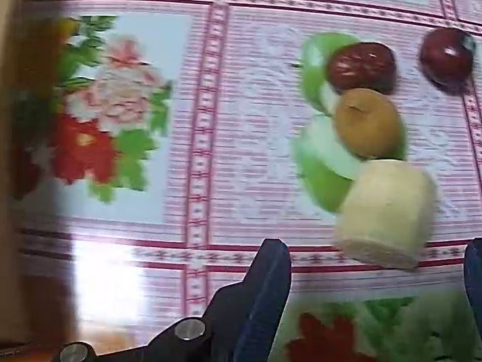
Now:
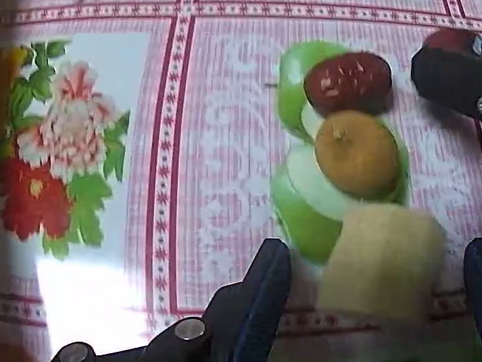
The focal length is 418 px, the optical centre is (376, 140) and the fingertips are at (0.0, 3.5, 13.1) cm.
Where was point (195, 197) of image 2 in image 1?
[229, 153]
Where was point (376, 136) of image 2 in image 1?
[383, 111]
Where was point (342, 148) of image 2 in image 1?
[357, 117]
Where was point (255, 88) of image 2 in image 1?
[281, 67]
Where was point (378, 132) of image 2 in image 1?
[386, 108]
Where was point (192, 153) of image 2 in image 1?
[227, 117]
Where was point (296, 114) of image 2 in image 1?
[316, 91]
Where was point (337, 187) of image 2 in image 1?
[349, 151]
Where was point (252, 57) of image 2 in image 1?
[279, 42]
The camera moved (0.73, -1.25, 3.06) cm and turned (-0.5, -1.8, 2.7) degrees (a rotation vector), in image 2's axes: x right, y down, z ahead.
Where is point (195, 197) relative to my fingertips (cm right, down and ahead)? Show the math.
Match in image 1: (229, 153)
Lens distortion: too large to triangulate
Depth ≈ 12.6 cm
Right of the camera ≈ -5.9 cm
Down from the camera ≈ 1.8 cm
From the fingertips = (right, down, depth) - fingertips = (-5.9, 1.8, 12.6) - (0.0, 3.5, 13.1) = (-5.9, -1.7, -0.5) cm
Between the fingers? no
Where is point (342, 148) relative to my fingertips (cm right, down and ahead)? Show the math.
Match in image 1: (357, 117)
Lens distortion: small
With the camera's turn undone = (357, 117) rotated by (0.5, 1.8, -2.7) degrees = (369, 114)
Parallax in y = 114 - 148 = -34 px
Pixels from centre = 114 - 140 = -26 px
Depth = (focal length · move down - pixels from centre · move ahead) / parallax = (418 · (-1.25) - (-26) · 3.06) / (-34) = (-522.5 - (-79.56)) / (-34) = -442.94 / (-34) = 13.0 cm
Right of the camera = (x - centre x) · depth / focal length = (342 - 376) · 13.0 / 418 = -1.1 cm
Down from the camera = (y - centre y) · depth / focal length = (148 - 140) · 13.0 / 418 = 0.2 cm
From the fingertips = (right, down, depth) - fingertips = (-1.1, 0.2, 13.0) - (0.0, 3.5, 13.1) = (-1.1, -3.3, -0.1) cm
Between the fingers? no
